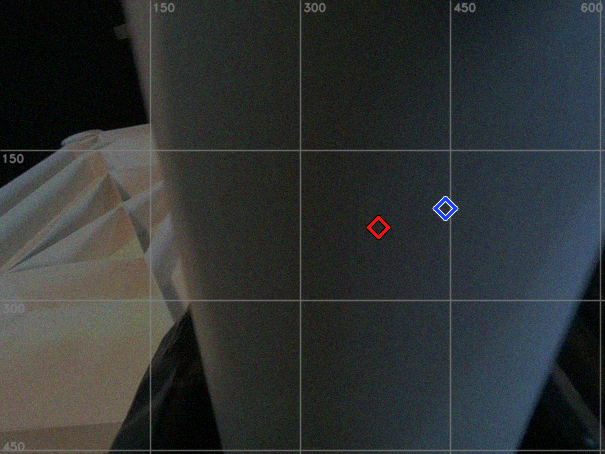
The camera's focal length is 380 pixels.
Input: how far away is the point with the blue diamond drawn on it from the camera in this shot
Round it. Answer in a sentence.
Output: That's 5 centimetres.
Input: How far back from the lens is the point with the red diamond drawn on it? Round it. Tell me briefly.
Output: About 5 centimetres from the camera.
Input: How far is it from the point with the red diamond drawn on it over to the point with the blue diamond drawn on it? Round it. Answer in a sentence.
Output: My estimate is 1 centimetre.
